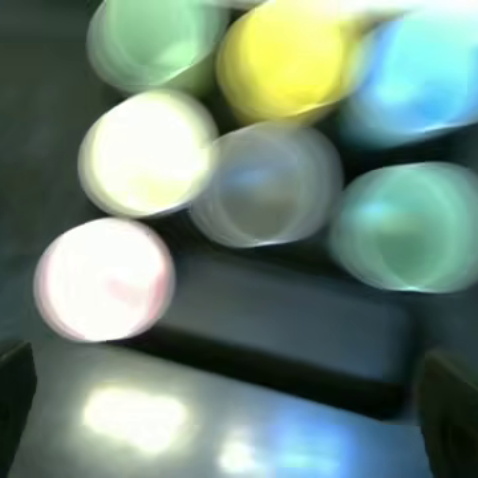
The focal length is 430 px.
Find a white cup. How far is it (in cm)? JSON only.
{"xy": [142, 152], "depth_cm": 28.0}
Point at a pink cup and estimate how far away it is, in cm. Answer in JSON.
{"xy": [104, 278], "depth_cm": 25.4}
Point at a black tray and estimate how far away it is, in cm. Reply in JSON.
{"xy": [320, 337], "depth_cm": 34.2}
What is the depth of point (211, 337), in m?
0.346
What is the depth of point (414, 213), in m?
0.274
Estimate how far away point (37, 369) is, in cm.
35.7
